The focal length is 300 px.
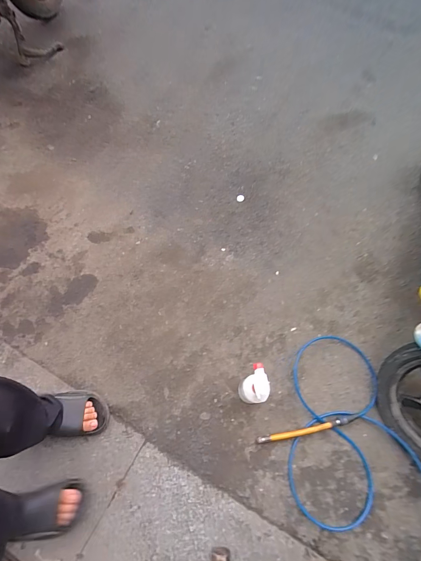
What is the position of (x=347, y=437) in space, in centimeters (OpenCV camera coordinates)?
(40.3, 46.1, 87.1)

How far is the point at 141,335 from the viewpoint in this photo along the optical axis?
97.8 centimetres

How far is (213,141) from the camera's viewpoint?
4.264 ft

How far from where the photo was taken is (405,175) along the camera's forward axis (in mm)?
1249

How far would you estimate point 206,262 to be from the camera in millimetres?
1086

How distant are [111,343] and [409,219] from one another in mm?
1209

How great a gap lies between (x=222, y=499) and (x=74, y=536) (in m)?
0.399

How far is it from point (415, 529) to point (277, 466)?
0.388 metres

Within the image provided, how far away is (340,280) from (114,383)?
85.0 centimetres

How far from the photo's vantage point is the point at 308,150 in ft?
4.390

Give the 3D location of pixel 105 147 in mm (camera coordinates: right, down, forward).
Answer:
(-451, -569, 1265)

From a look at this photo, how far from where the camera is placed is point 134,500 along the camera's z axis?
811 mm

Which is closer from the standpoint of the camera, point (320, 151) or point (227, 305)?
point (227, 305)

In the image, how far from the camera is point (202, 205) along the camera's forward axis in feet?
3.974

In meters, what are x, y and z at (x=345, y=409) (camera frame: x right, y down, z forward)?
(0.408, 0.389, 0.892)

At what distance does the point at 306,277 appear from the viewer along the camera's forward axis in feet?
3.544

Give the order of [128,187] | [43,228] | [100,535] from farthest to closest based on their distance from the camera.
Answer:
1. [128,187]
2. [43,228]
3. [100,535]

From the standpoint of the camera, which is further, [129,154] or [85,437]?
[129,154]

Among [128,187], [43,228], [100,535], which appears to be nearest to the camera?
[100,535]

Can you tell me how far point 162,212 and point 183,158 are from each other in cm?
27.8

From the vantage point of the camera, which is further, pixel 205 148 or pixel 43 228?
pixel 205 148

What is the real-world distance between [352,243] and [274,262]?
1.037 feet

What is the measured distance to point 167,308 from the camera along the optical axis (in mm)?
1014
